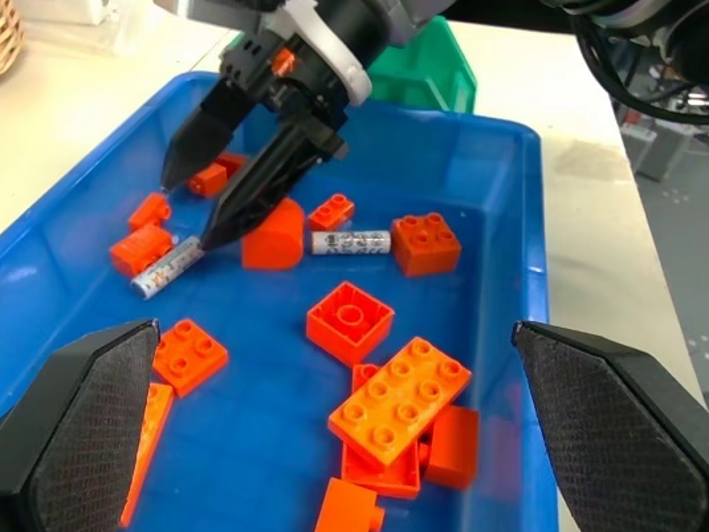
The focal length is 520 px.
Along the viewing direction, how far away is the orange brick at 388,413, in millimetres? 211 millimetres
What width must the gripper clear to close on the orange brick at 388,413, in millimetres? 28 millimetres
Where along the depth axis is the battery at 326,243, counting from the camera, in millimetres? 295 millimetres
